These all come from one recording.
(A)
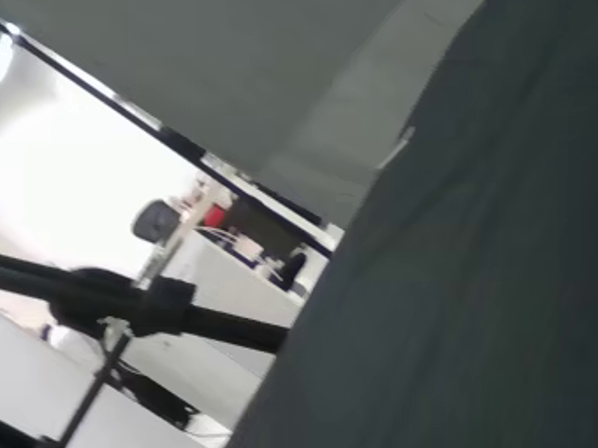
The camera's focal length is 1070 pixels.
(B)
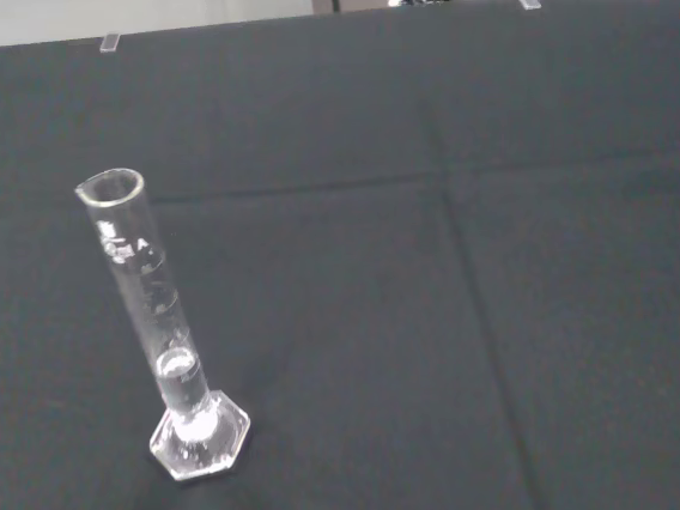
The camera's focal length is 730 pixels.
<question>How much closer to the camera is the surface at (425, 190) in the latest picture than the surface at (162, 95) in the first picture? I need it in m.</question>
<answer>1.35 metres</answer>
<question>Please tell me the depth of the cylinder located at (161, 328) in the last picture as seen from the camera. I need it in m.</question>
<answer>approximately 0.38 metres</answer>
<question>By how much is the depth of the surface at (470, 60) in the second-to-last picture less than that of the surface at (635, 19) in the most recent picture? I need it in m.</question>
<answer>0.12 metres</answer>
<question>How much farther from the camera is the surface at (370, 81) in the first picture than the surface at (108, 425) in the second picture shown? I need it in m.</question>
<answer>1.31 metres</answer>
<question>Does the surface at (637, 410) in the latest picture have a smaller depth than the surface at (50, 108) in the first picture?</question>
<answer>yes</answer>
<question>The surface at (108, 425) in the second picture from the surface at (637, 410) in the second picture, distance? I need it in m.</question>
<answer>approximately 0.33 metres</answer>
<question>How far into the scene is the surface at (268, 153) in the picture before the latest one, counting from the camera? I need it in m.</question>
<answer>approximately 1.94 metres</answer>
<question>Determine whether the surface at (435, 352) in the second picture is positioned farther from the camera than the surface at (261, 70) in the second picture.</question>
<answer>no</answer>
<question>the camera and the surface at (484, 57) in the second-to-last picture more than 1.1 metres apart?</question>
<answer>no</answer>
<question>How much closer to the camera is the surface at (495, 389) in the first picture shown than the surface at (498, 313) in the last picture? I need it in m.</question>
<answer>0.23 metres</answer>
